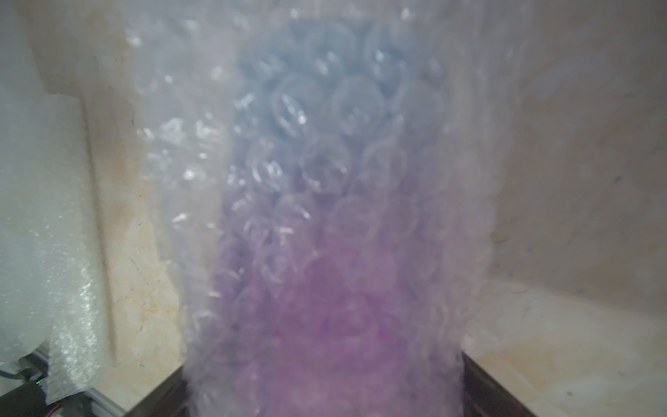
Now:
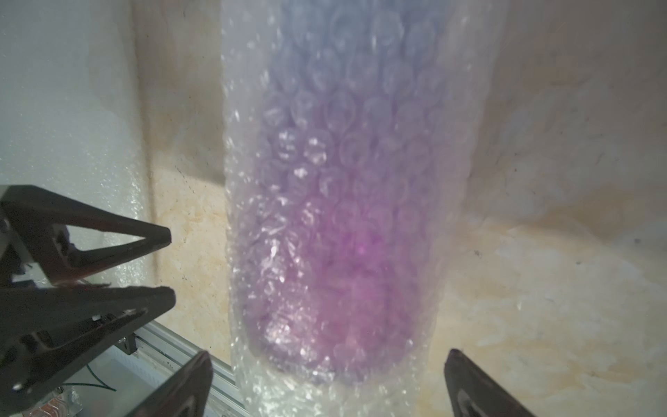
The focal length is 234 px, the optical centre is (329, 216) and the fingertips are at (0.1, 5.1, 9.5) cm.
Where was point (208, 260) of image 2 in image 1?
[164, 351]
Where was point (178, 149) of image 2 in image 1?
[132, 241]
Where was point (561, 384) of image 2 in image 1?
out of view
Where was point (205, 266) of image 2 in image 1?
[161, 356]
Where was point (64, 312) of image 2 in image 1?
out of view
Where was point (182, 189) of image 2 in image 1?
[137, 279]
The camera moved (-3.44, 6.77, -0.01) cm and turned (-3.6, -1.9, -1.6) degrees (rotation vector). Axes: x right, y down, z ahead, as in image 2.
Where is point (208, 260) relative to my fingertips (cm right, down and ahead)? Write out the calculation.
In image 1: (164, 351)
Lens distortion: small, but non-square pixels can throw off triangulation
Depth ≈ 26.7 cm
Right of the camera ≈ -13.9 cm
Down from the camera ≈ 4.7 cm
From the fingertips = (right, down, depth) - fingertips = (-13.9, 4.7, 26.7) - (0.1, 5.1, 9.5) = (-14.0, -0.4, 17.2) cm
Between the fingers? no
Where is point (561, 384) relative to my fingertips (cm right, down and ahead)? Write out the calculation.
In image 1: out of view, so can't triangulate
Depth ≈ 15.0 cm
Right of the camera ≈ 14.9 cm
Down from the camera ≈ 10.0 cm
From the fingertips = (right, down, depth) - fingertips = (14.9, 10.0, 15.0) - (0.1, 5.1, 9.5) = (14.8, 4.9, 5.5) cm
Between the fingers? no
